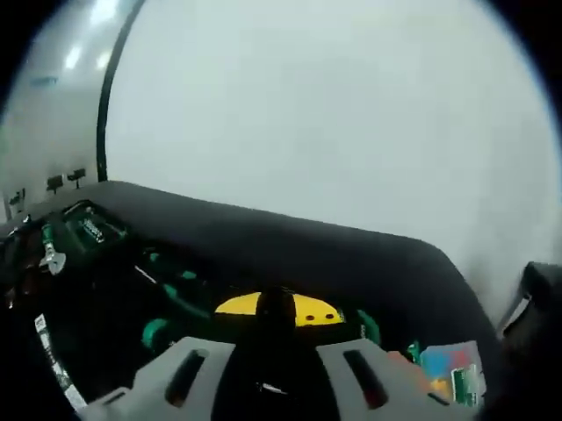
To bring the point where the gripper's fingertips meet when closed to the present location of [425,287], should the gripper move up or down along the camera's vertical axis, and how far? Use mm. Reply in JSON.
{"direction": "down", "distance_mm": 39}

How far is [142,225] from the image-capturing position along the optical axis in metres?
0.22

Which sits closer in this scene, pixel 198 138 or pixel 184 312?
pixel 184 312

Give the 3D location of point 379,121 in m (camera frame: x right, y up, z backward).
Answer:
(0.188, 0.165, -0.284)

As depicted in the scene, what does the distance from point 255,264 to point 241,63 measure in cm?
40.5

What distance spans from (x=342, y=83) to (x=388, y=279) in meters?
0.34

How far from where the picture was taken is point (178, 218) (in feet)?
0.89

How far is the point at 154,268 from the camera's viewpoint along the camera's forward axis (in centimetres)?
14.1

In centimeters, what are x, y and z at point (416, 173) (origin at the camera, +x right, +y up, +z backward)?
(27.1, 7.1, -28.9)

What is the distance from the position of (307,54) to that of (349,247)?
1.217 feet

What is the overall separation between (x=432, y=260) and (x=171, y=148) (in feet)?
2.11

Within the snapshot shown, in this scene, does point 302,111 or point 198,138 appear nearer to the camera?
point 302,111

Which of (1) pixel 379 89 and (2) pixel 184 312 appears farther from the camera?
(1) pixel 379 89

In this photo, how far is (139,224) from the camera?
0.22m

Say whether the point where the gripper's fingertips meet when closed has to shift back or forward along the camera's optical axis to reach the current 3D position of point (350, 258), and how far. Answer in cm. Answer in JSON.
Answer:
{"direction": "forward", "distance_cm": 9.5}

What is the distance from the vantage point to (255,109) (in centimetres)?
34.2

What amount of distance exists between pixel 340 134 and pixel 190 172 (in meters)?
0.36

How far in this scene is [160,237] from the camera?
0.651 ft

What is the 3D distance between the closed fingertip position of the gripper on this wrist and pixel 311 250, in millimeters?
112

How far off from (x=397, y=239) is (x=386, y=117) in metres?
0.23

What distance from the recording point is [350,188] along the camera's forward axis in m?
0.34

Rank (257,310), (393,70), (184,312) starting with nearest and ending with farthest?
1. (257,310)
2. (184,312)
3. (393,70)

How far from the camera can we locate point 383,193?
0.32 m

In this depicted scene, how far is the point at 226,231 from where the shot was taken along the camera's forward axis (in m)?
0.25

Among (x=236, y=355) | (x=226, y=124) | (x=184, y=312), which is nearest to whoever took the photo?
(x=236, y=355)

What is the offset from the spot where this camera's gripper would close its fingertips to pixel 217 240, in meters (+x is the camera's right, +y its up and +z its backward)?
(-0.090, 0.015, -0.093)

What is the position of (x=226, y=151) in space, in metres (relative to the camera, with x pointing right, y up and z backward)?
(-0.120, 0.129, -0.388)
